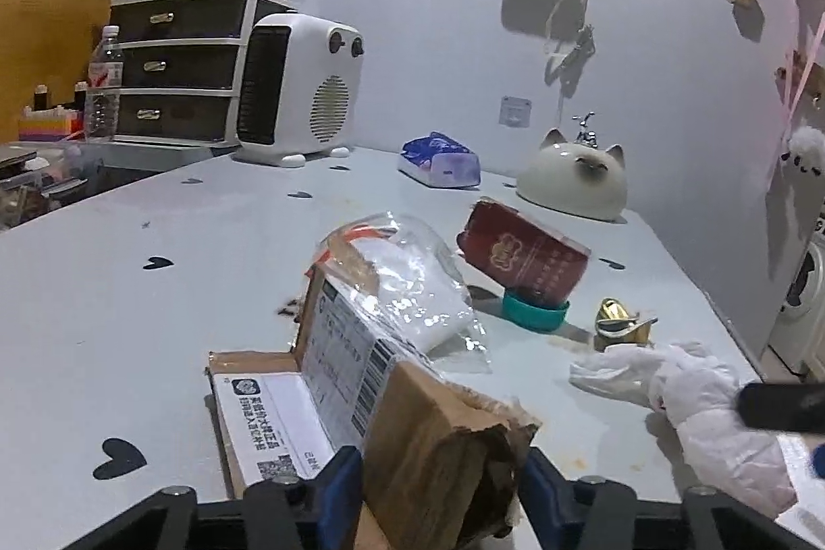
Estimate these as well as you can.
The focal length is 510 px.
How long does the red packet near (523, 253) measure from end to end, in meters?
around 0.089 m
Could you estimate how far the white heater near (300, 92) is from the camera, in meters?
around 0.655 m
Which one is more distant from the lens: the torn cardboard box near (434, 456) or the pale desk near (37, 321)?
the pale desk
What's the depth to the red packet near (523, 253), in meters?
around 0.345 m
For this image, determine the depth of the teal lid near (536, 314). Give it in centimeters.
around 35.5 cm
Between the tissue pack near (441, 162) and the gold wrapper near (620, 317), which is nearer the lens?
the gold wrapper
